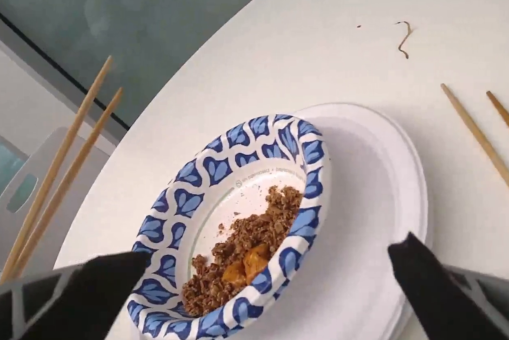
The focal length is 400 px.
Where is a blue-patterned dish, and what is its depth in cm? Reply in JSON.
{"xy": [268, 151], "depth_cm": 32.2}
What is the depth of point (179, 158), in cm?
53.7
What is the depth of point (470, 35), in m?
0.316
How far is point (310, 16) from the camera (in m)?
0.567
